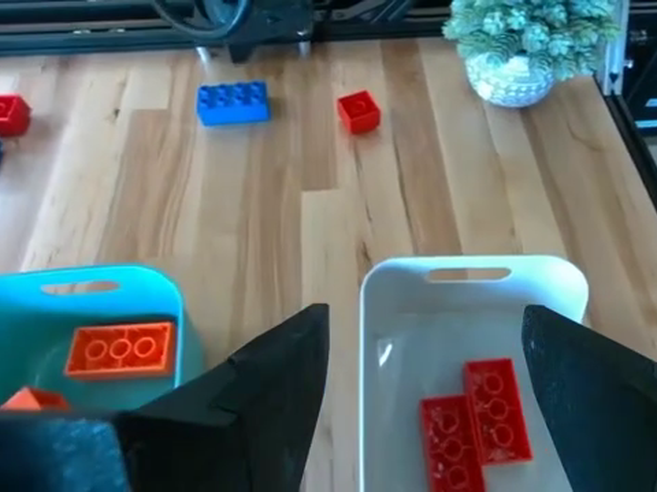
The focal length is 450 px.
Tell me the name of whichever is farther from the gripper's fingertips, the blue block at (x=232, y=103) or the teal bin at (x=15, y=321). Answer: the blue block
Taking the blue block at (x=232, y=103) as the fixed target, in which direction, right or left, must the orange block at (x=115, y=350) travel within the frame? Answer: right
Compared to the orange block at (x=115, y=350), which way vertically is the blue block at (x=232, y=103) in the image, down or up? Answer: up
